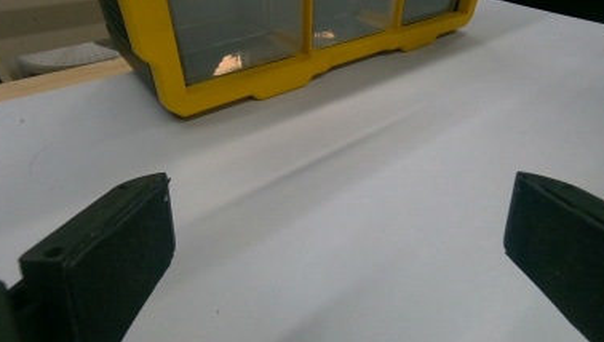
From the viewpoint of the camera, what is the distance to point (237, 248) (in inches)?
7.15

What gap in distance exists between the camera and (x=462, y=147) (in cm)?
25.2

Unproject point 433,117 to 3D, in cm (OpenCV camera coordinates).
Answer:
(10.8, -4.4, 28.3)

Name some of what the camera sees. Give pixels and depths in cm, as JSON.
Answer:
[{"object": "organizer", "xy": [283, 37], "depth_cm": 29.6}]

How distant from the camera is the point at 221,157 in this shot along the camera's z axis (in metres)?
0.24

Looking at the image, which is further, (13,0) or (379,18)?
(13,0)

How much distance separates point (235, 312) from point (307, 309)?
0.03 m

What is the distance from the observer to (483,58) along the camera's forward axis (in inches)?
14.98

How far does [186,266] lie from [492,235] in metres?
0.16

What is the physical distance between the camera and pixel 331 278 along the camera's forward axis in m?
0.17

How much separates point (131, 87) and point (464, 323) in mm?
316

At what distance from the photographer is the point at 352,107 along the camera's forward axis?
29.2cm

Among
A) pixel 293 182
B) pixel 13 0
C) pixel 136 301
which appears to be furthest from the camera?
pixel 13 0

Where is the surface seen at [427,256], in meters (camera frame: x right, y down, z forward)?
(0.065, 0.044, 0.180)

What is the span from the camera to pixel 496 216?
0.662ft

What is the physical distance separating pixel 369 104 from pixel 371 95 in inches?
0.70

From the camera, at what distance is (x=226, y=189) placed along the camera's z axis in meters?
0.21

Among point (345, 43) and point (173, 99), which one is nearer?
point (173, 99)
